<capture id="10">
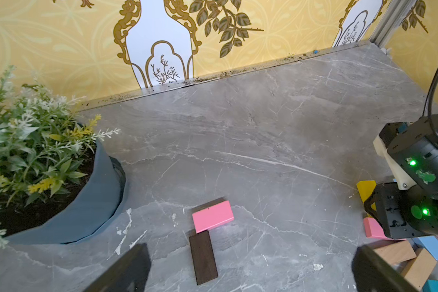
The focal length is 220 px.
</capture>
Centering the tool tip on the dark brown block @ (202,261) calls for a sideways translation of 0.062 metres left.
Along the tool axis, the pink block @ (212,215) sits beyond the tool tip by 0.184 metres.
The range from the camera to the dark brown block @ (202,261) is 0.304 metres.
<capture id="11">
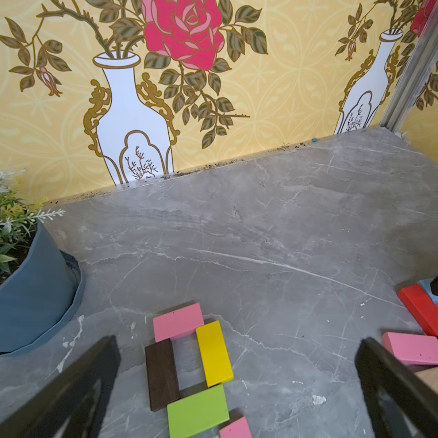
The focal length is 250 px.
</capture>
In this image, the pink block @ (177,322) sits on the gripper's left.
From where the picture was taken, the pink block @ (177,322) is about 0.304 metres away.
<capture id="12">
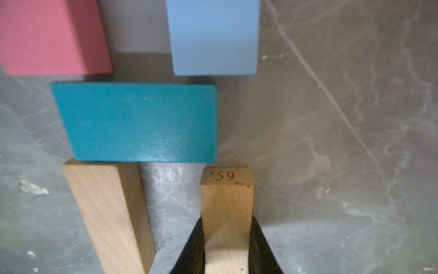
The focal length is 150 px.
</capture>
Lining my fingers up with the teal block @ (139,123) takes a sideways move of 0.032 metres left.
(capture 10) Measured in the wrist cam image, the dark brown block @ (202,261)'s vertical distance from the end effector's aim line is 0.200 metres down.
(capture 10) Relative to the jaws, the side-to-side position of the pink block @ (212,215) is 0.053 metres left.
